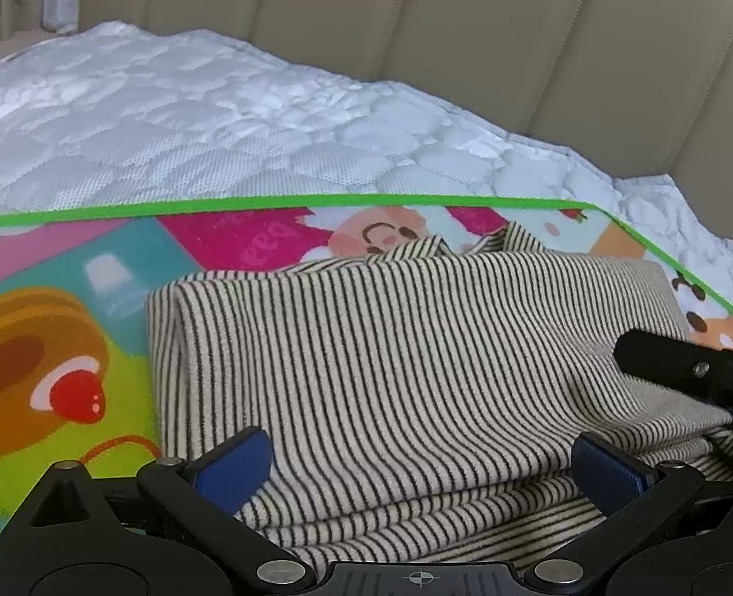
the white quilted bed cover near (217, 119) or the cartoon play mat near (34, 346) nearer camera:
cartoon play mat
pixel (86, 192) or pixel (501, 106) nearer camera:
pixel (86, 192)
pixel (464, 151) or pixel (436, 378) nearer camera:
pixel (436, 378)
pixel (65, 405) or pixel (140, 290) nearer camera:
pixel (65, 405)
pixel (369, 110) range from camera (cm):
42
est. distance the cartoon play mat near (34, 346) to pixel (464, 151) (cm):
36
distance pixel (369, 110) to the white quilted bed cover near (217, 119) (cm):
15
